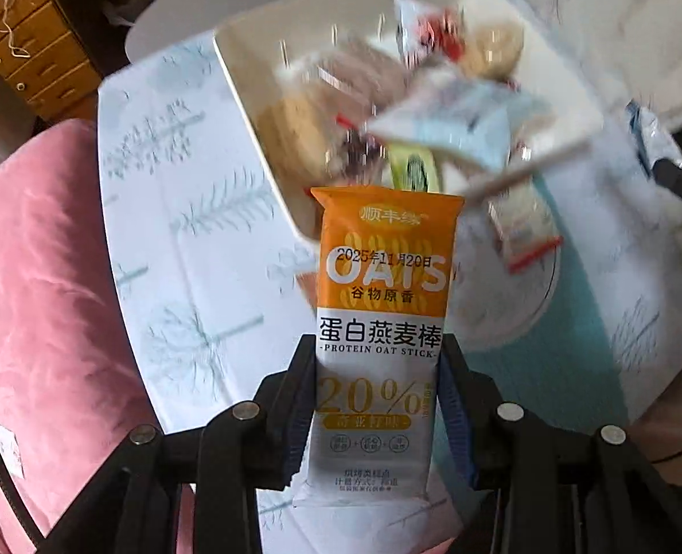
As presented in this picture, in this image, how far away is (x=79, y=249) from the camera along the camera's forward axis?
46.4 cm

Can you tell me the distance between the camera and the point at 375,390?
102mm

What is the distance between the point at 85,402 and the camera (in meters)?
0.40

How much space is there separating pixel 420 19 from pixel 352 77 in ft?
0.36

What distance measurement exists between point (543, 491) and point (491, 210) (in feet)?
0.99

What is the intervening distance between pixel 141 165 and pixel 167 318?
0.16m

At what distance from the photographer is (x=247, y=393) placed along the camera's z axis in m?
0.29

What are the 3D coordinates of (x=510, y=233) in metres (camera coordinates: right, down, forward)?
(0.160, -0.040, 0.306)

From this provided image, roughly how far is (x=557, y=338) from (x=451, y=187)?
0.608 feet

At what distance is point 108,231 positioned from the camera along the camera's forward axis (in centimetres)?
30.9

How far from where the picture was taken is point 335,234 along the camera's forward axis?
10.1 centimetres

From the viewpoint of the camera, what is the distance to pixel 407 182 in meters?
0.29

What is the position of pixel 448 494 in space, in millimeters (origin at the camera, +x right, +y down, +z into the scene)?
(95, 207, 277)

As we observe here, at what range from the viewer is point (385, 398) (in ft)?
0.34

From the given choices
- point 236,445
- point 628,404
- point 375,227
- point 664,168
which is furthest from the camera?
point 628,404

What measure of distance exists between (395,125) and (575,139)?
0.16 m

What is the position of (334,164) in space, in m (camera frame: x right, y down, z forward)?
(-0.007, -0.093, 0.283)

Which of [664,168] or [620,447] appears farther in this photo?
[664,168]

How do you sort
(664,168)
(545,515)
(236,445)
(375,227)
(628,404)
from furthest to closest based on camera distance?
(628,404) → (664,168) → (375,227) → (236,445) → (545,515)

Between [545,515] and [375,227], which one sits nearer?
[545,515]

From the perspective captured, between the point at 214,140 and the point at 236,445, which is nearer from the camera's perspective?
the point at 236,445

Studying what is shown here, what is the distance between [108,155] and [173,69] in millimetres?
130

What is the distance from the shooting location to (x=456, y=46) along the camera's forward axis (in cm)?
30.7
